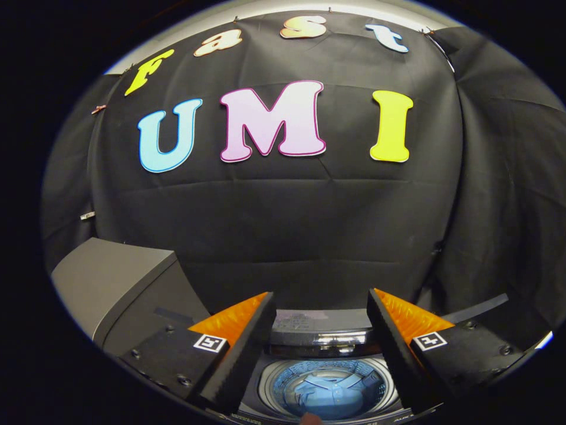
Q: Could you estimate how far the black cloth wall at 318,236 is from the camera?
A: It's about 880 millimeters away.
Q: Give me the range from the camera to the spot at 301,293.
A: Close to 987 millimeters.
Q: How far off is the spot at 486,249 from whoever took this picture?
A: Looks like 522 millimeters.
Q: Camera-to-spot at 253,162 range?
A: I'd estimate 821 millimeters.
Q: I want to know how far the spot at 453,108 is from the camera.
A: It's roughly 574 millimeters from the lens.
Q: How much is the distance from the spot at 453,108 to the black cloth wall at 318,236?
A: The distance is about 1115 millimeters.
Q: What's the z-distance of the spot at 282,288 from the camera?
A: It's 992 millimeters away.
Q: If I'm looking through this camera, how far away is the spot at 168,143?
A: 814 millimeters, roughly.
